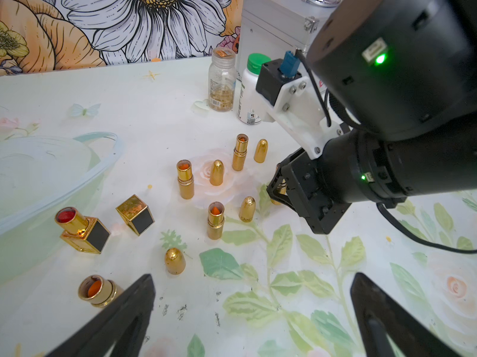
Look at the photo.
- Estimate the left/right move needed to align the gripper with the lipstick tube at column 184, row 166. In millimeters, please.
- left: 84 mm
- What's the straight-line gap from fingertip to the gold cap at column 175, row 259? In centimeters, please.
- approximately 13.4 cm
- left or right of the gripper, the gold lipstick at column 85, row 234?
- left
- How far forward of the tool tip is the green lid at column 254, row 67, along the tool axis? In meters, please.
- approximately 0.293 m
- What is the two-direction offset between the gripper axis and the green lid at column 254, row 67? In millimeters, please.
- left: 1 mm; up: 83 mm
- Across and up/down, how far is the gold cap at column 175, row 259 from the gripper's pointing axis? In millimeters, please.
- left: 79 mm; down: 74 mm
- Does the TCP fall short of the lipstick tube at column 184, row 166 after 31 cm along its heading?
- no
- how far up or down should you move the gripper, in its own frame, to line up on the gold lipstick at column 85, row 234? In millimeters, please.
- down: 50 mm
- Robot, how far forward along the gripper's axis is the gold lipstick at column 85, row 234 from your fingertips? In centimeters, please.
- approximately 8.6 cm
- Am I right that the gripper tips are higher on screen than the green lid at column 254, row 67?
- no
